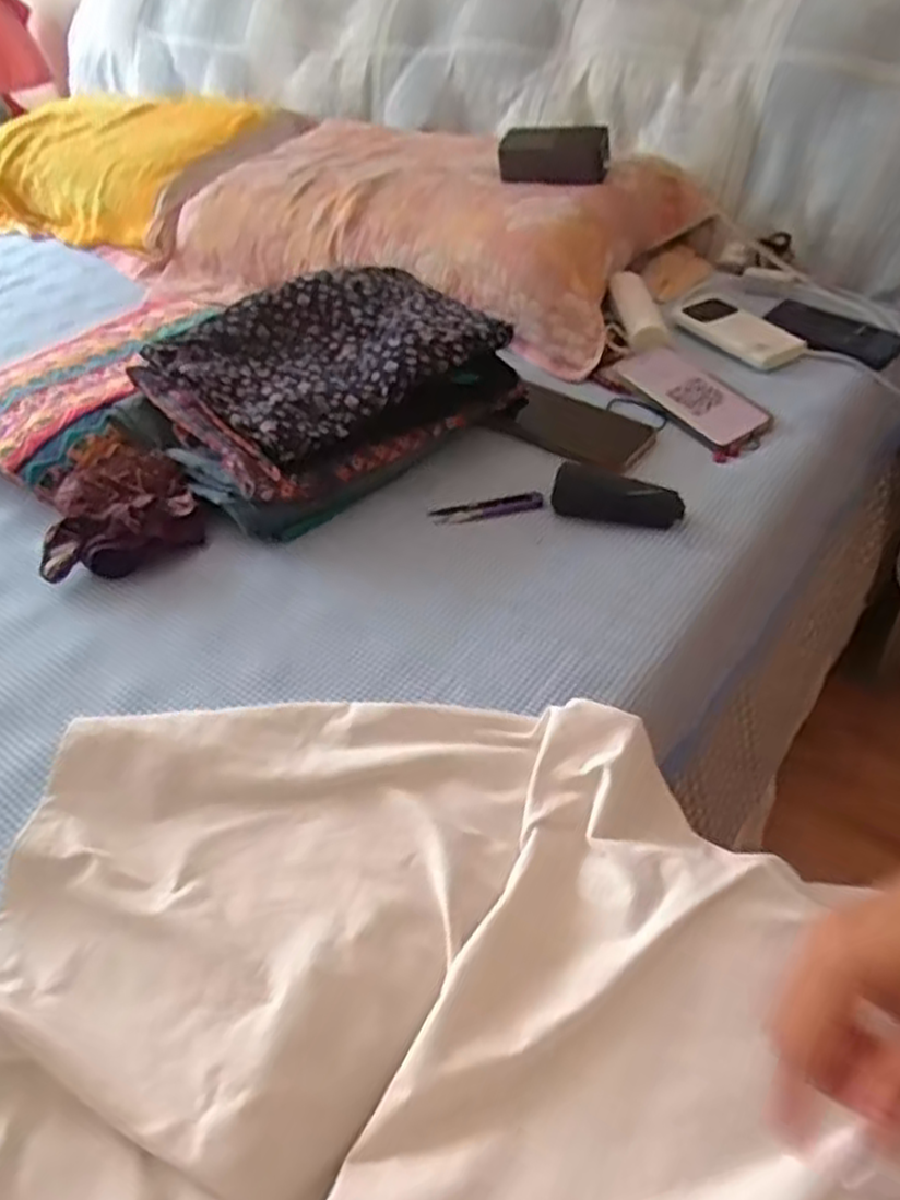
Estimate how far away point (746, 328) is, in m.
0.903
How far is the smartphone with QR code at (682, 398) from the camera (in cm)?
82.8
